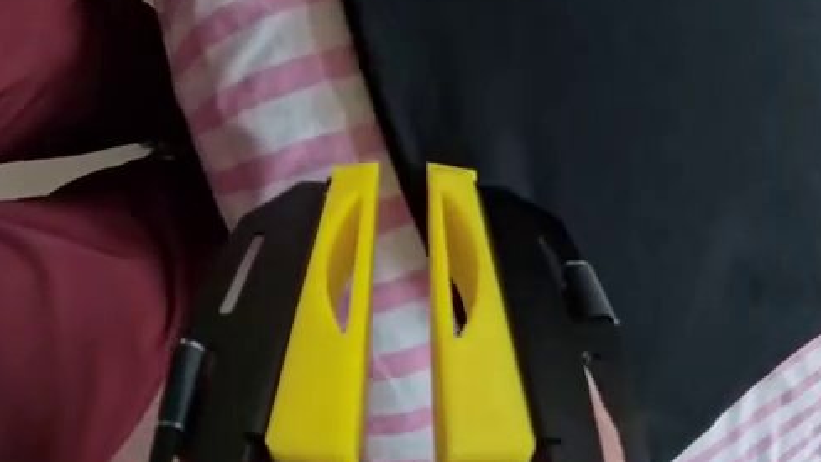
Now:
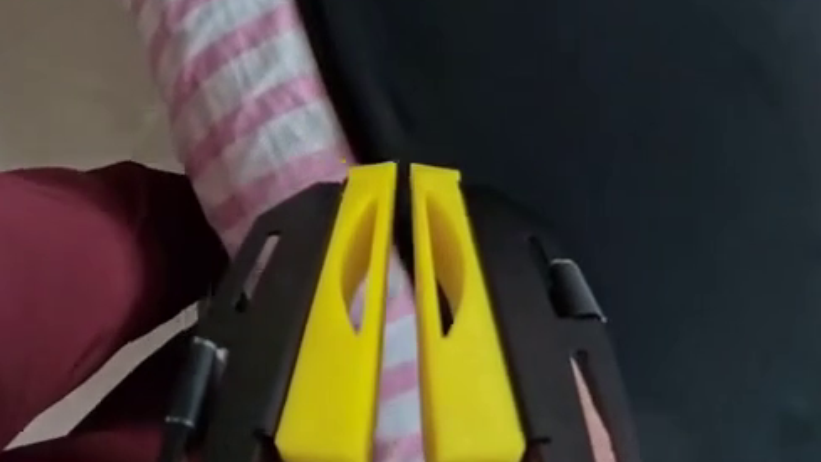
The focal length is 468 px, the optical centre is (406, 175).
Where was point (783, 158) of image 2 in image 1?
out of view
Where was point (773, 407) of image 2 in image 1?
[719, 233]
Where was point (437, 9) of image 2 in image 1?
out of view
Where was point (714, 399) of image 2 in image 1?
[650, 193]
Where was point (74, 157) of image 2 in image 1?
hidden
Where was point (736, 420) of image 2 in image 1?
[676, 233]
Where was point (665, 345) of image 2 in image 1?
[591, 104]
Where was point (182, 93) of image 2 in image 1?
out of view
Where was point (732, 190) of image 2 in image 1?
out of view
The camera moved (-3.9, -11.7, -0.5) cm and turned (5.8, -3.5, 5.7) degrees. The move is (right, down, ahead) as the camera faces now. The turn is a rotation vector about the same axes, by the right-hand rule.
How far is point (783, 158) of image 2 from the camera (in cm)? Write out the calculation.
Match in image 1: out of view, so can't triangulate
Depth by eye ≈ 23.3 cm
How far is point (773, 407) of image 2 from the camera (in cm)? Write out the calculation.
Match in image 1: (719, 233)
Lens distortion: too large to triangulate
Depth by eye ≈ 23.5 cm
